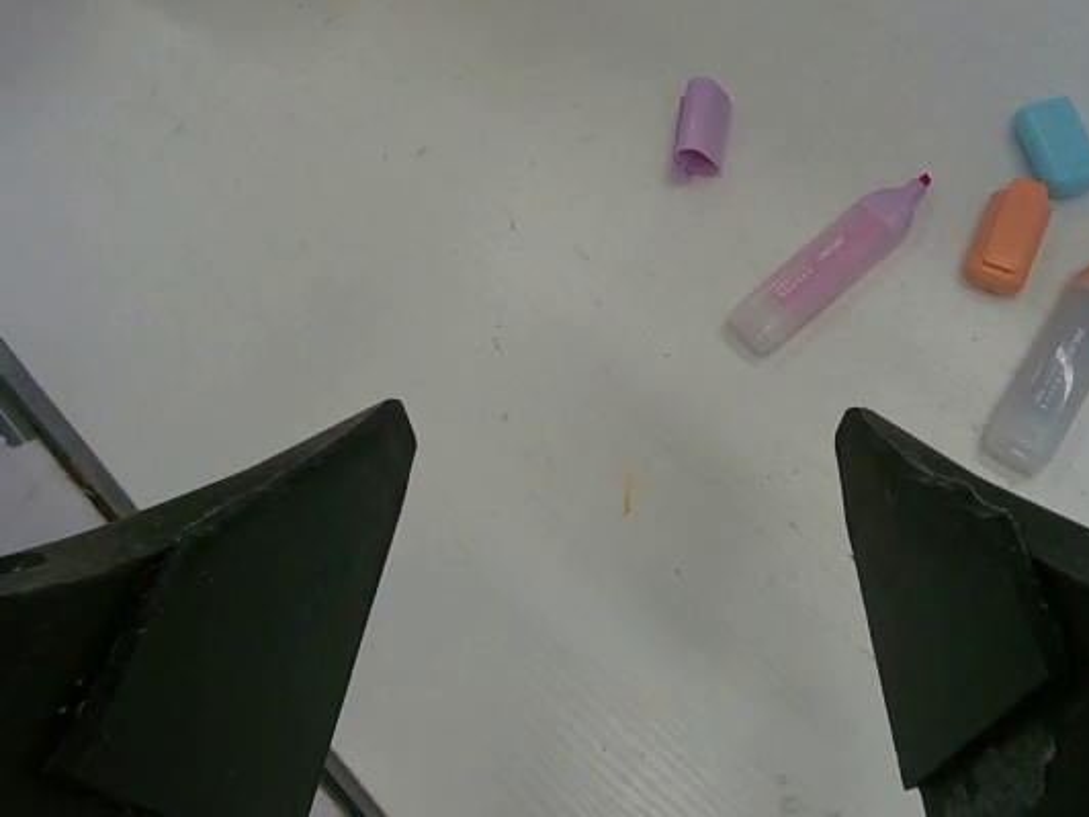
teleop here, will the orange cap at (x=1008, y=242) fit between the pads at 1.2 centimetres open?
Nope
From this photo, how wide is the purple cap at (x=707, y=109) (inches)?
A grasp on the purple cap at (x=707, y=109) requires a jaw opening of about 0.9 inches.
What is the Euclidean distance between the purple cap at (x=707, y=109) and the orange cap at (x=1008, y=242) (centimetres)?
Taking depth into account, the purple cap at (x=707, y=109) and the orange cap at (x=1008, y=242) are 13.6 centimetres apart.
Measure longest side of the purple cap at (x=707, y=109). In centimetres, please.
End to end, the purple cap at (x=707, y=109) spans about 4.2 centimetres.
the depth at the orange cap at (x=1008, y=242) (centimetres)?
The camera is separated from the orange cap at (x=1008, y=242) by 30.9 centimetres.
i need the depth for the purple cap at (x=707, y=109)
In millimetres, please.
The distance between the lens and the purple cap at (x=707, y=109) is 350 millimetres.
